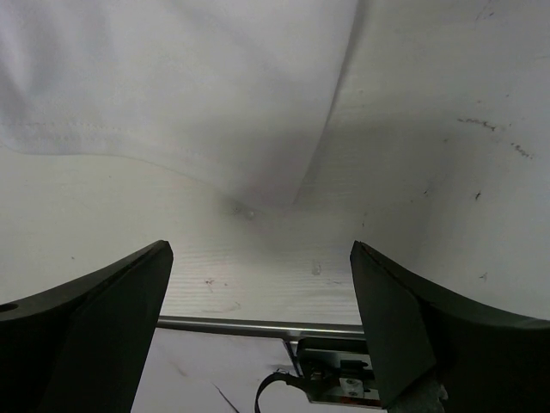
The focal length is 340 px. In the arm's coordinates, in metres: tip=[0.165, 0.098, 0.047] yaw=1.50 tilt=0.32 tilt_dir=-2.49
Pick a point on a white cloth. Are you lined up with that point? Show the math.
White cloth: at (212, 90)
Going straight down, the gripper lands at: (278, 200)
Offset right in the image: about -0.031 m
Offset up in the image: about 0.056 m
Image right, in the arm's axes = (cos(yaw), sin(yaw)) = (cos(1.50), sin(1.50)) = (0.071, 0.997)
Image up, in the arm's axes = (-sin(yaw), cos(yaw)) = (-0.997, 0.071)
Move = offset right * image right + offset up * image up = -0.031 * (0.071, 0.997) + 0.056 * (-0.997, 0.071) = (-0.058, -0.027) m
Goal = tip + move = (0.165, 0.098) + (-0.058, -0.027) = (0.107, 0.071) m
Length of the move = sqrt((-0.058)^2 + (-0.027)^2) = 0.064 m
Lined up (within 0.02 m)? 0.064 >= 0.02, so no
